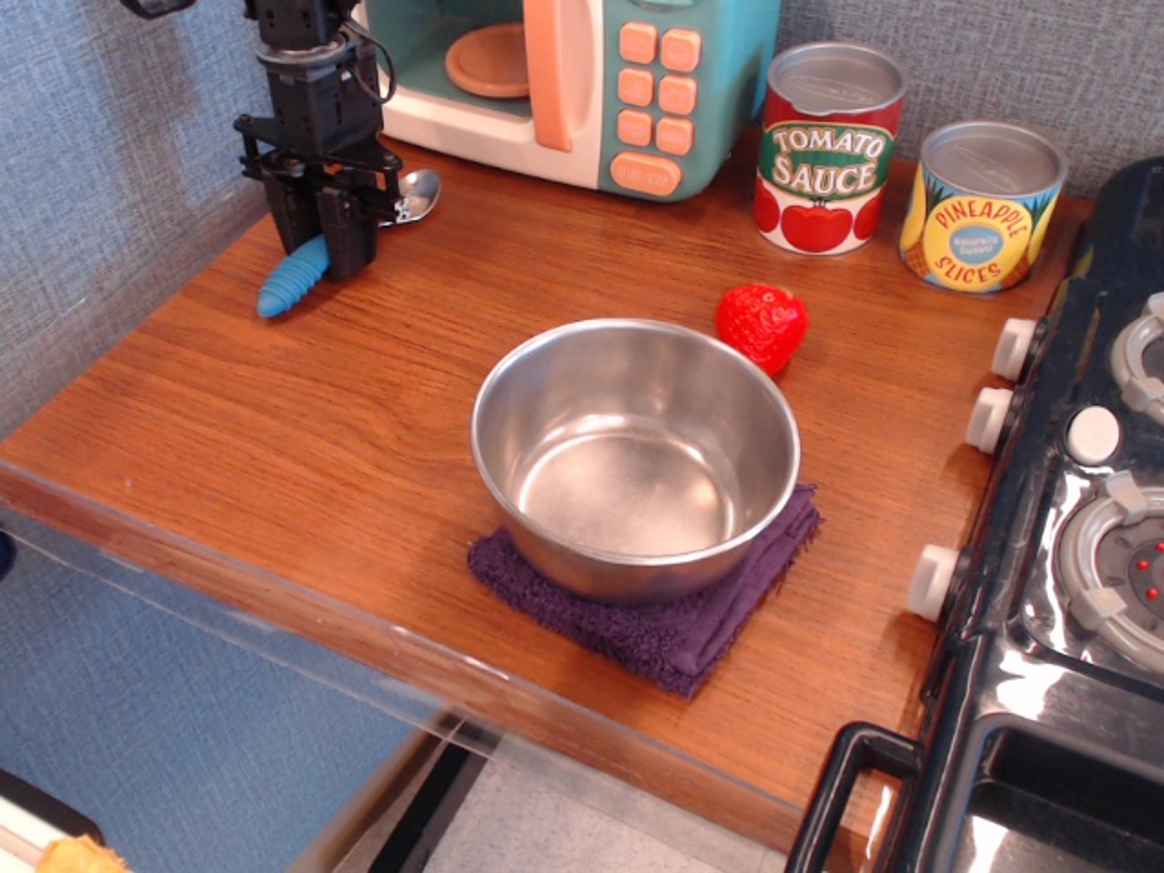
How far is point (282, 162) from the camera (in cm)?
53.8
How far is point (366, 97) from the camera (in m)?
0.526
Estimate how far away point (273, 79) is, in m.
0.502
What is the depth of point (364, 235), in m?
0.550
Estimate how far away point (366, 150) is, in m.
0.516
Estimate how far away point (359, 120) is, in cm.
52.7
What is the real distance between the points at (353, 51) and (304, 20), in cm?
3.2
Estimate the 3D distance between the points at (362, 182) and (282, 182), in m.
0.044
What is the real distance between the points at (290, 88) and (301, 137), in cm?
2.3
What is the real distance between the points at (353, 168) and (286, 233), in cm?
5.3
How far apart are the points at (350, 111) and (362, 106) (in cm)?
0.9
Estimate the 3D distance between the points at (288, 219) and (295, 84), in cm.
7.3
